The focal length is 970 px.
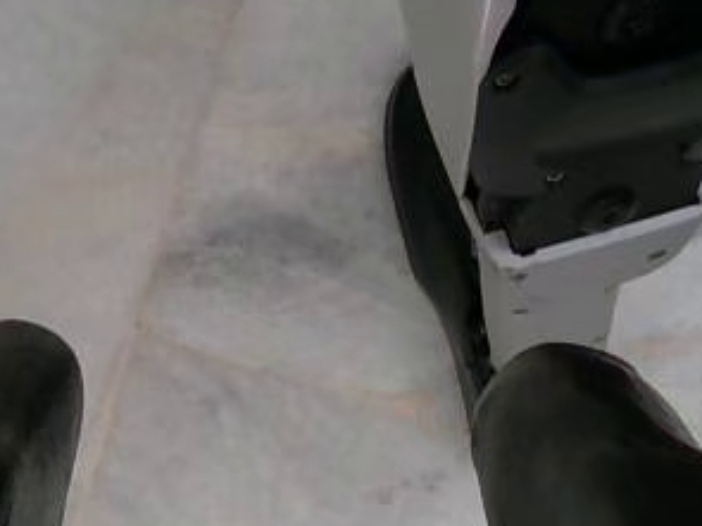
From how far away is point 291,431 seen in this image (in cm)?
49.0

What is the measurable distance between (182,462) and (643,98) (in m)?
0.34

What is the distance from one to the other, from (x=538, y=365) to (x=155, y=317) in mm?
400

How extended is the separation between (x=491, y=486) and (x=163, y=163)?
39.2cm

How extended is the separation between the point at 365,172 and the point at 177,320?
11.7 cm

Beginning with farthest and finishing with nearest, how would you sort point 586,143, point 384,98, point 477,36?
1. point 384,98
2. point 586,143
3. point 477,36

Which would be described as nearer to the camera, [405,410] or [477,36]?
[477,36]

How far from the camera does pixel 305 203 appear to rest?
1.570ft

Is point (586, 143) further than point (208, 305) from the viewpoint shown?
No

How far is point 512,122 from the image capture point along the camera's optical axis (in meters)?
0.21

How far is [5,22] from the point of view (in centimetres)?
46.1

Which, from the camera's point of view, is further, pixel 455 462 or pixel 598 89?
pixel 455 462

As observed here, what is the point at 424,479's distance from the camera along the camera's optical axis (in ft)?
1.62

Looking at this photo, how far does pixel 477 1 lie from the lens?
0.19m

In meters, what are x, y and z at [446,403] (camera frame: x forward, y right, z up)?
(0.493, 0.047, -0.070)

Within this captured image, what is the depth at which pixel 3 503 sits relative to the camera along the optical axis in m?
0.07

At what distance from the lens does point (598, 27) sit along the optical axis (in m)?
0.20

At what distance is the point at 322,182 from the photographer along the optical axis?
18.81 inches

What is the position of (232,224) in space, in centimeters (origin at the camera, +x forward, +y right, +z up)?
(47.8, -5.9, 1.9)

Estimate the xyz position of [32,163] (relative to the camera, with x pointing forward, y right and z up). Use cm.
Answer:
(46.9, -15.7, 5.0)

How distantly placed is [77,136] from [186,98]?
0.187 feet

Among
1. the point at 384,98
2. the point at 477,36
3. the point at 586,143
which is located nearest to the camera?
the point at 477,36
